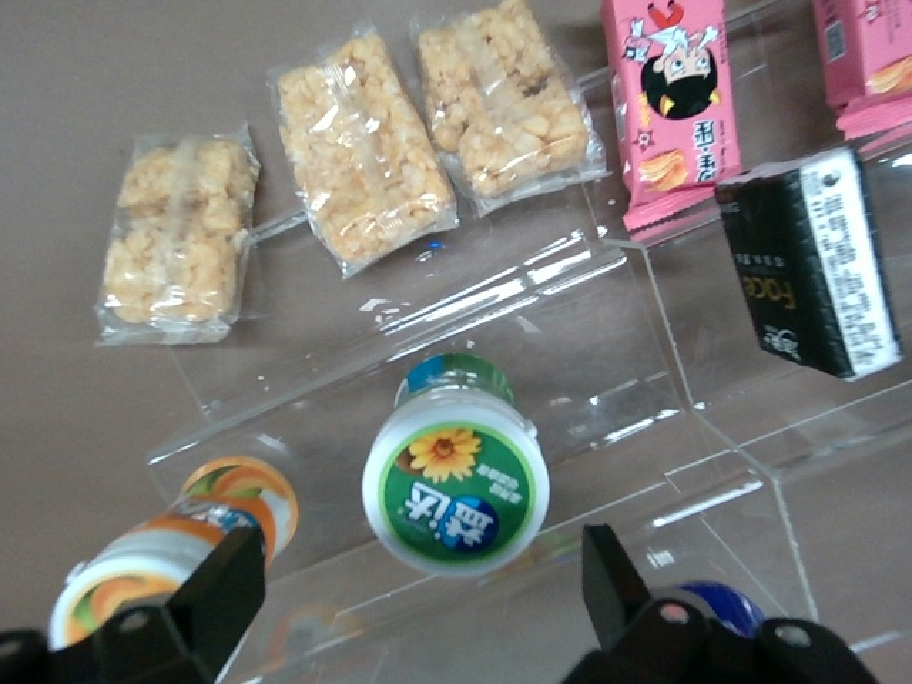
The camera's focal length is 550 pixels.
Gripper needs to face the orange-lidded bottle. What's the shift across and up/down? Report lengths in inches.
3.0 to the left, 0.4 down
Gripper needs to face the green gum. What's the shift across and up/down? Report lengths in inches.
0.3 to the right, 0.5 up
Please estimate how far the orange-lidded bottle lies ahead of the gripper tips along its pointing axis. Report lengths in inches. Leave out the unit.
0.4
